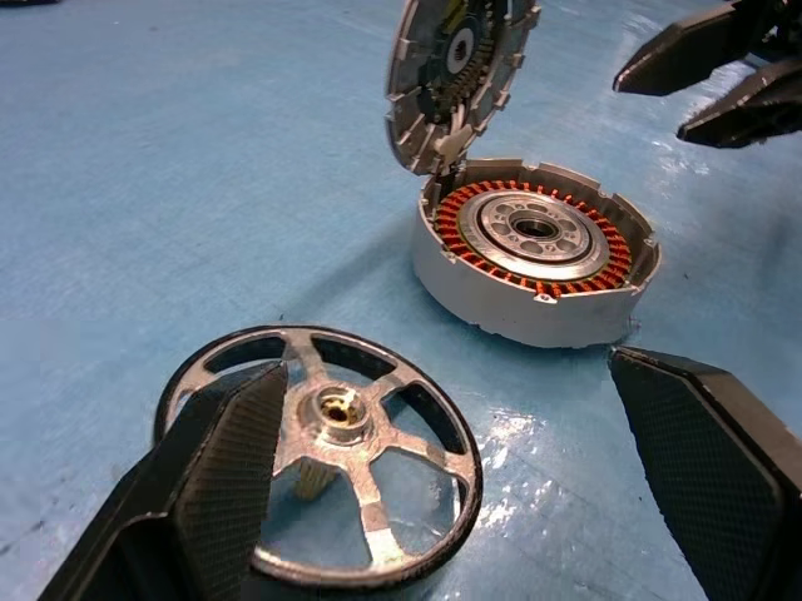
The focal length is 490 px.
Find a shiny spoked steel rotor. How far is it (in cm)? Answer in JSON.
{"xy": [338, 428], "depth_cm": 12.1}
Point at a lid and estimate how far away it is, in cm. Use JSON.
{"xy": [455, 61], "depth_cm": 17.9}
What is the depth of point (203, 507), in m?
0.068
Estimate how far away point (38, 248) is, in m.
0.188
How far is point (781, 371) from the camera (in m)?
0.198
